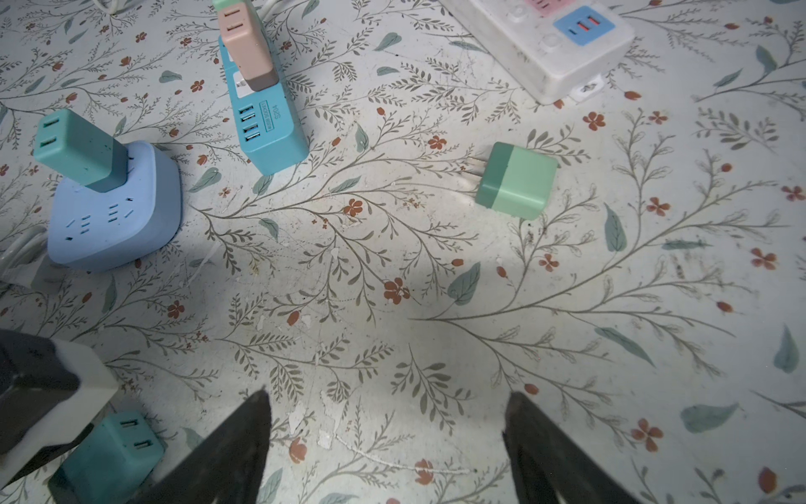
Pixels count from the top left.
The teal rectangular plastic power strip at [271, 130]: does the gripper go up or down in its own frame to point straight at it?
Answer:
Up
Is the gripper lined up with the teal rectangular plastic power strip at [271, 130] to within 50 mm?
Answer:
No
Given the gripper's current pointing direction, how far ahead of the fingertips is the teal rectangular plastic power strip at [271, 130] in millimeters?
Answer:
192 mm
